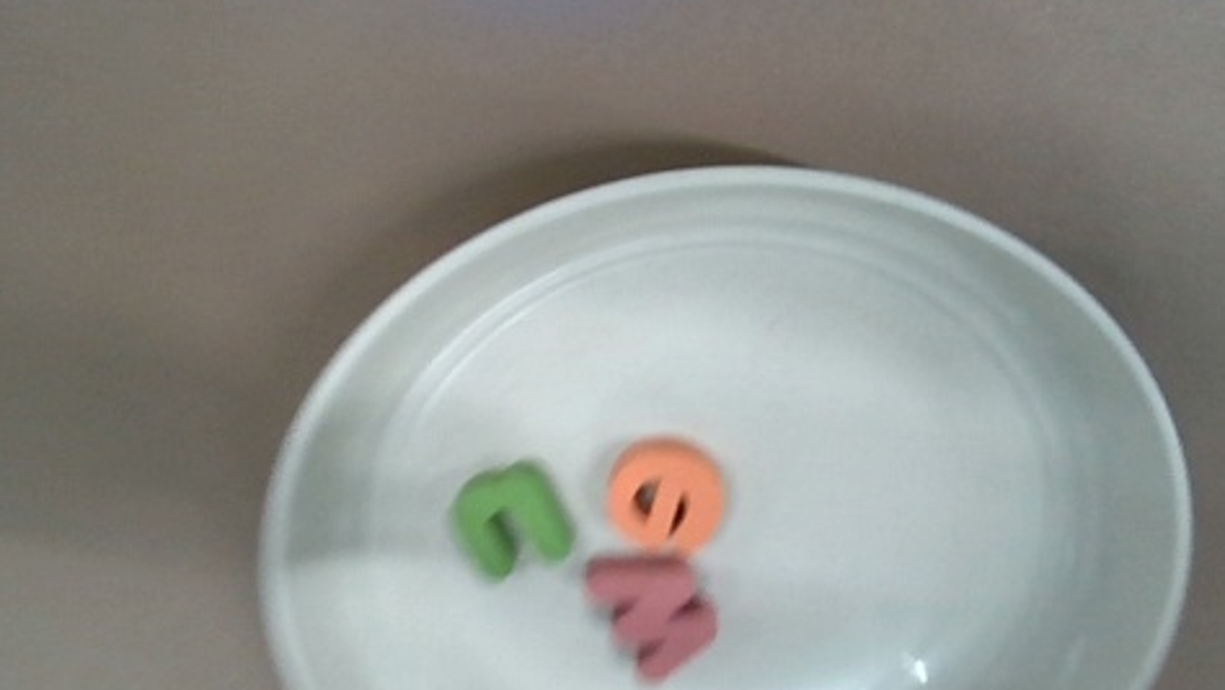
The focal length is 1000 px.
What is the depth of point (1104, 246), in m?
0.206
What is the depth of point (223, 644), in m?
0.251
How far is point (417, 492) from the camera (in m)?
0.224
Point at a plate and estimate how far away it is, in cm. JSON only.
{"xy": [944, 564], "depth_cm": 23.8}
